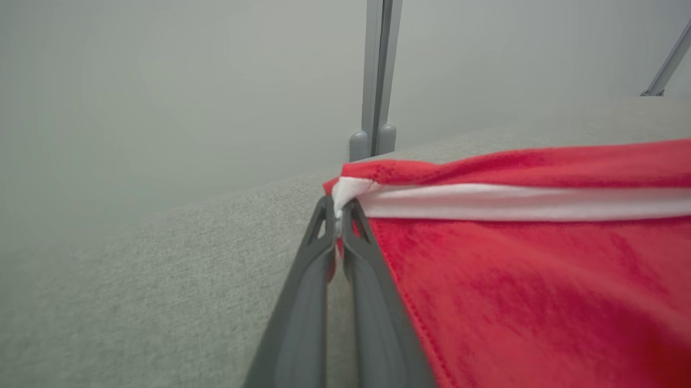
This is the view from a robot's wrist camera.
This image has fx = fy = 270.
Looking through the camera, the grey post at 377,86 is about 18.5 inches away.
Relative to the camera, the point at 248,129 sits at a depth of 16.7 inches.
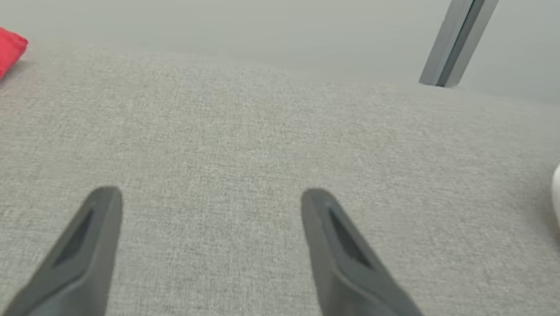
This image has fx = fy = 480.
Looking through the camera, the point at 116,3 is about 25.6 inches away.
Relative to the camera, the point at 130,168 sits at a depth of 9.5 inches.
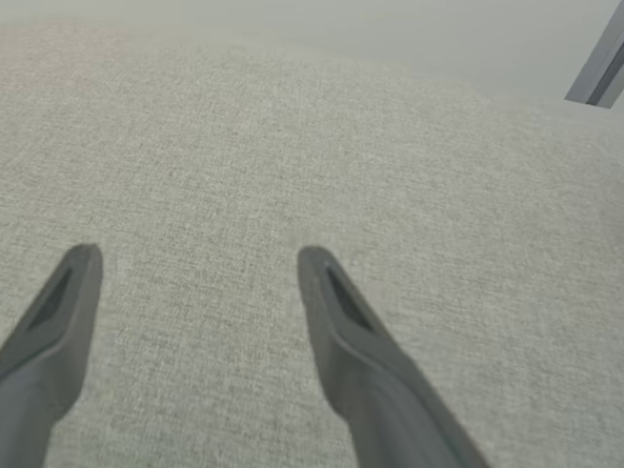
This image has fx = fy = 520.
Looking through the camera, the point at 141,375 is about 6.2 inches away.
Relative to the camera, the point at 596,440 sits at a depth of 7.1 inches.
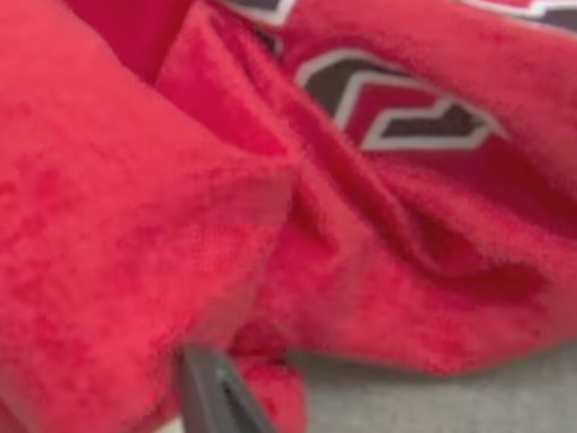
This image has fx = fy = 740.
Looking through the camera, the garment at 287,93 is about 5.3 inches away.
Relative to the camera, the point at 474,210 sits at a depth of 5.4 inches.
